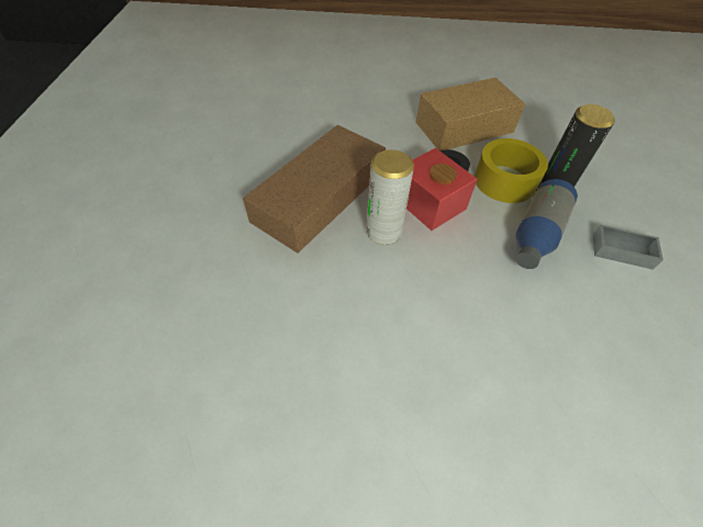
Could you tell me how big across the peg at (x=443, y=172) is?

Around 38 millimetres.

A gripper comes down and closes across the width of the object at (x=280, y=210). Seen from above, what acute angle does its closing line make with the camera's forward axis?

Around 53°.

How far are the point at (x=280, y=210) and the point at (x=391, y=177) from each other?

Around 165 millimetres.

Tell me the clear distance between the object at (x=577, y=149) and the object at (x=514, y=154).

Around 7 millimetres.

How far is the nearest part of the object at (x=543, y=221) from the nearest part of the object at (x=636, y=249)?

Around 44 millimetres.

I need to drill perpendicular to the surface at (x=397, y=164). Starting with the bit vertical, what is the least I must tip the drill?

Around 0°.

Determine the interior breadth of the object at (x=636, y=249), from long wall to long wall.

Around 36 millimetres.

